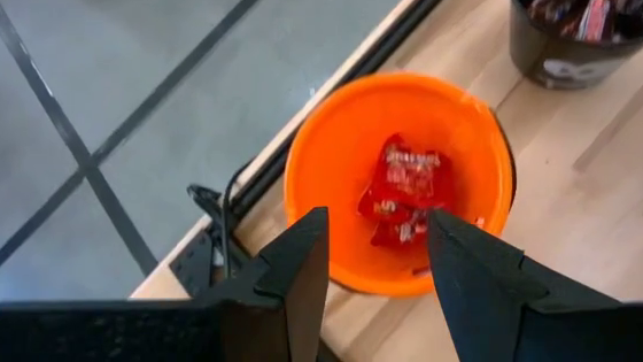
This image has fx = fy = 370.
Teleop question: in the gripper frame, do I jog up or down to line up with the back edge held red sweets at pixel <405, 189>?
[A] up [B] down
B

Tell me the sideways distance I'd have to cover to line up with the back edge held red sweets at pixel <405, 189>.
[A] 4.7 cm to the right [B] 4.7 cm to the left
A

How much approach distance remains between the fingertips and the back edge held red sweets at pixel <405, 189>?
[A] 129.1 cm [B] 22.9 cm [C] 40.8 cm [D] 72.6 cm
B

